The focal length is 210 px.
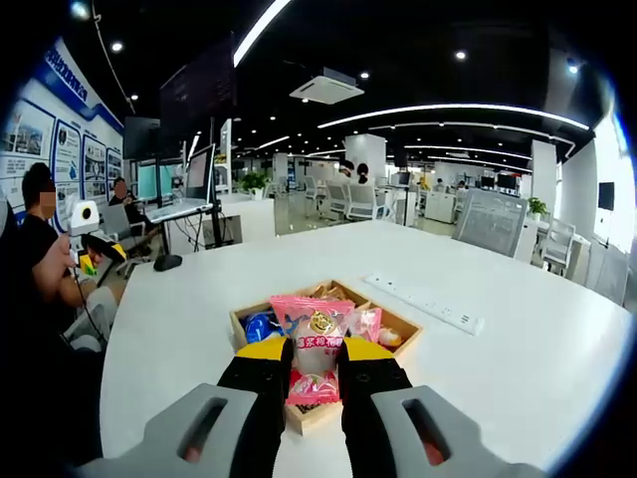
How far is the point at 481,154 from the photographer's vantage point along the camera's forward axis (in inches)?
161.13

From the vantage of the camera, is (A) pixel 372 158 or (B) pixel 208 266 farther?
(A) pixel 372 158

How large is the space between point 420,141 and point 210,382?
20.466ft

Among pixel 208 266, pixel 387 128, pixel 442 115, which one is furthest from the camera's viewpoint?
pixel 387 128

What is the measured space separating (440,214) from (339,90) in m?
3.67

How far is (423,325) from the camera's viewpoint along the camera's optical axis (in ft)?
1.02

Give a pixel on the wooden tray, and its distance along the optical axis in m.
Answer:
[403, 335], 0.263 m

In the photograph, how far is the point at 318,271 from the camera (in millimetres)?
529

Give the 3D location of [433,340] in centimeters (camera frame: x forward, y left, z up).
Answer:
(27.2, -19.1, -15.7)

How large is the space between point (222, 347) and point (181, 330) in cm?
9.2

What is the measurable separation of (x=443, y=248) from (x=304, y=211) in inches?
162.85

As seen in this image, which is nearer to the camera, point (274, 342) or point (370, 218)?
point (274, 342)

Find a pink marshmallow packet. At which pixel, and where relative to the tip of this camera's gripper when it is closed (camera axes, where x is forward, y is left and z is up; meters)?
[317, 339], offset (-0.028, 0.010, 0.006)

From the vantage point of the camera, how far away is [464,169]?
437.4 centimetres

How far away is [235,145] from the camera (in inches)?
198.82

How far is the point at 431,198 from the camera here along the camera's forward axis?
4517 mm

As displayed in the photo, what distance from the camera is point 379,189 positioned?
2974 millimetres

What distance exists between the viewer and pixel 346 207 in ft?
10.48

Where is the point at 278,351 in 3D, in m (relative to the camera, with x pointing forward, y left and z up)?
(0.087, 0.017, -0.050)
